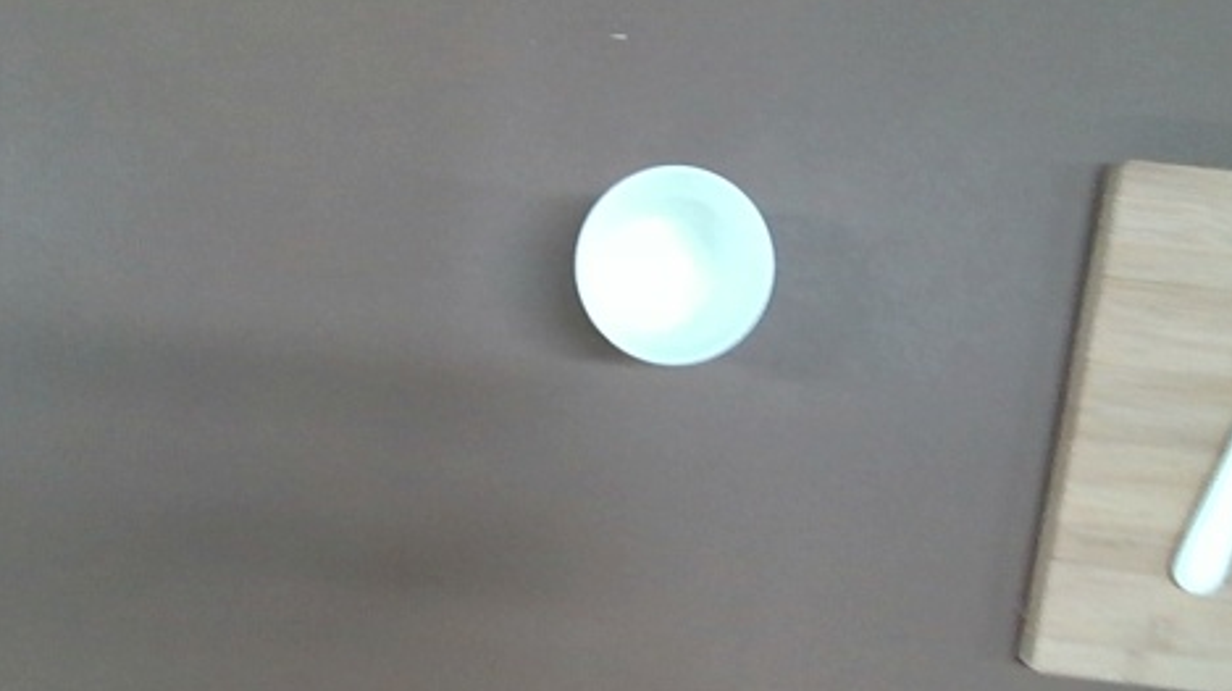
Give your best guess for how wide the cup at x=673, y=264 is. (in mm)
80 millimeters

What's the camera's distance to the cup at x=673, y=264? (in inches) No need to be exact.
18 inches

